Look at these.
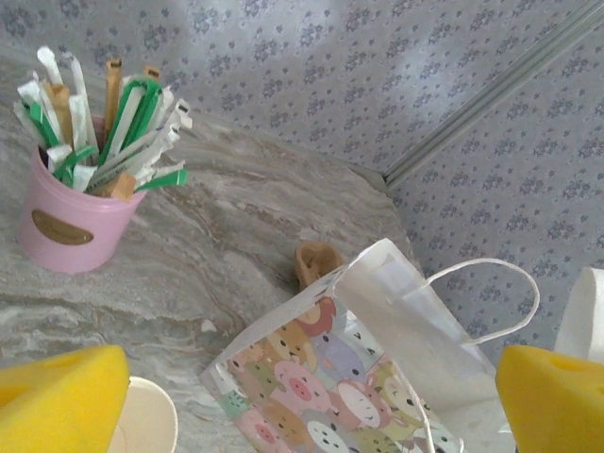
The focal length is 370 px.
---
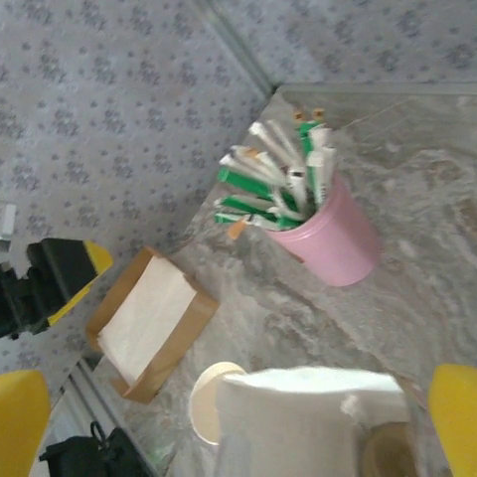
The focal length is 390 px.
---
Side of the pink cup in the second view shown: right.
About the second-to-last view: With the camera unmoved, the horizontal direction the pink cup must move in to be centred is right.
